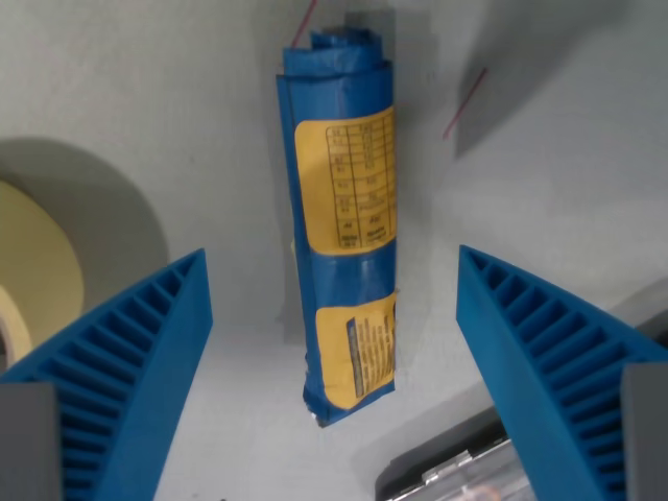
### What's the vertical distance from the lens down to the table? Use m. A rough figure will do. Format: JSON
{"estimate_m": 0.23}

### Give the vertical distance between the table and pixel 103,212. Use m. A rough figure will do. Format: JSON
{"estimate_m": 0.00}

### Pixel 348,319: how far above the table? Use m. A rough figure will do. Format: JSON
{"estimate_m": 0.03}

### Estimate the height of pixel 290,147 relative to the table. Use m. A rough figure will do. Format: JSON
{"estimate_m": 0.02}

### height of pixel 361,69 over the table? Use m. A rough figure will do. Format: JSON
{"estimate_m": 0.03}

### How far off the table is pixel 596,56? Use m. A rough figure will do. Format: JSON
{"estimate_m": 0.00}

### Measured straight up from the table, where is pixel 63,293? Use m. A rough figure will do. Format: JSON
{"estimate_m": 0.02}

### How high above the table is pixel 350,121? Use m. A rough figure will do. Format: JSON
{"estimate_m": 0.03}

